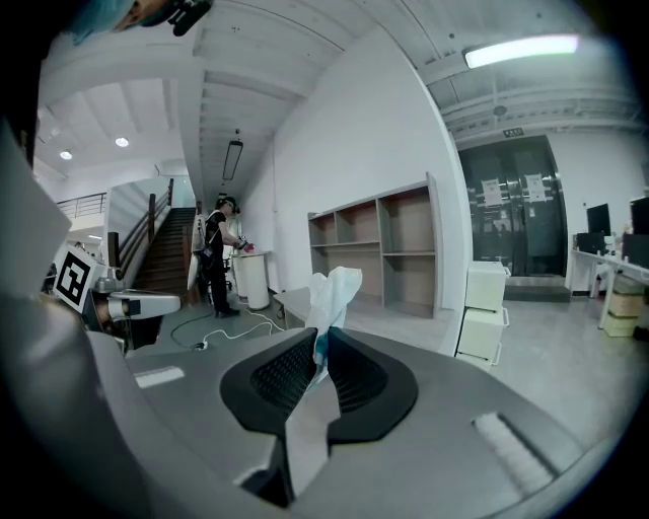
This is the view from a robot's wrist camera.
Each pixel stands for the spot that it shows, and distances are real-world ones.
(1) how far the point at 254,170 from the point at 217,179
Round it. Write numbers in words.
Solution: One hundred five centimetres
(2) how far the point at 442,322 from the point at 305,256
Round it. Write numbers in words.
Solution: One hundred twenty-four centimetres
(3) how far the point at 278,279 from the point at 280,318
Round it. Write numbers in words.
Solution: Seventy-three centimetres
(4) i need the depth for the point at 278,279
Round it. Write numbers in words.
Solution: Two hundred fifteen centimetres
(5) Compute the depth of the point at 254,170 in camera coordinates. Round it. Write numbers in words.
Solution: Two hundred eighty-seven centimetres
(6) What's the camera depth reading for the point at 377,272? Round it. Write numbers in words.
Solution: Eighty-eight centimetres
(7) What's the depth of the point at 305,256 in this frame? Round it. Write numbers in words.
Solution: One hundred fifty centimetres
